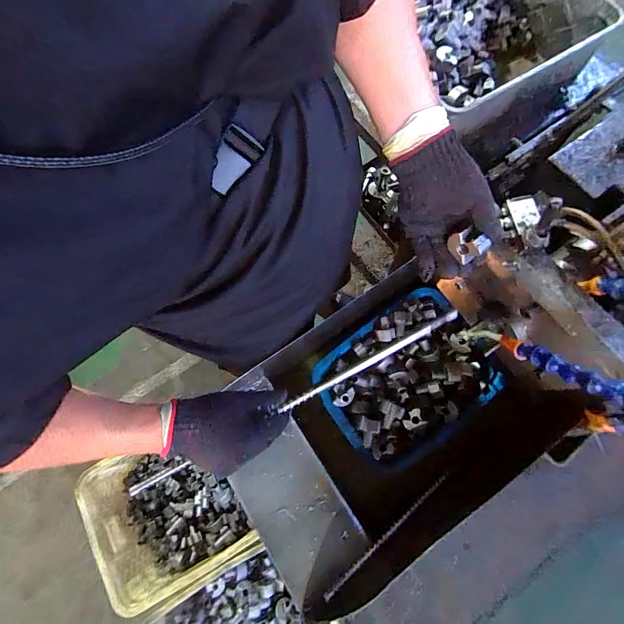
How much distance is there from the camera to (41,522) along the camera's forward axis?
47.64 inches

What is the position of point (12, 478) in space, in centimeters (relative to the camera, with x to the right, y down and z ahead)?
(-109.1, 60.7, 122.4)

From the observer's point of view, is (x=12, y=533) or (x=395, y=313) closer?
(x=395, y=313)

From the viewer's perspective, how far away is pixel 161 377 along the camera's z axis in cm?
128.1

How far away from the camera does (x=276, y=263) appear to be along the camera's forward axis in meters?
0.318

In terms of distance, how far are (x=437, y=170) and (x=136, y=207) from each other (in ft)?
0.980

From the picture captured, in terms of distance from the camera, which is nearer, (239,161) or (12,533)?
(239,161)

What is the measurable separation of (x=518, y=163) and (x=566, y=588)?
1180 millimetres

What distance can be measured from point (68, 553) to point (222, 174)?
156.4cm

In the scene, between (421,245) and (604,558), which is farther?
(604,558)

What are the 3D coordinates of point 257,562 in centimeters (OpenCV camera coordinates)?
(-13.0, 59.4, 79.9)

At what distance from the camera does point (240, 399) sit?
42.4cm

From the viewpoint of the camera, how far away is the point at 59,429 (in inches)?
13.25

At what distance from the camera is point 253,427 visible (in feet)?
1.353

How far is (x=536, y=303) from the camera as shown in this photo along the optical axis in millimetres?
450

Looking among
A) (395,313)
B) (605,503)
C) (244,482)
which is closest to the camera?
(244,482)

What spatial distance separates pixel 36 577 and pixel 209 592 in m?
0.826

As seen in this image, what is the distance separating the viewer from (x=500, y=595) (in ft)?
3.299

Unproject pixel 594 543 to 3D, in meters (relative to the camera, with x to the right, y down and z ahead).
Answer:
(0.861, 0.705, 1.024)

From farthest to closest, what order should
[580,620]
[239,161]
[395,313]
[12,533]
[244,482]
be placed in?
[12,533] > [580,620] > [395,313] > [244,482] > [239,161]

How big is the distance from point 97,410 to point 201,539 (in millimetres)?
710

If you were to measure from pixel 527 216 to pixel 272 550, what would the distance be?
63.9 centimetres

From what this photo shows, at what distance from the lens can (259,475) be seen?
1.886 ft
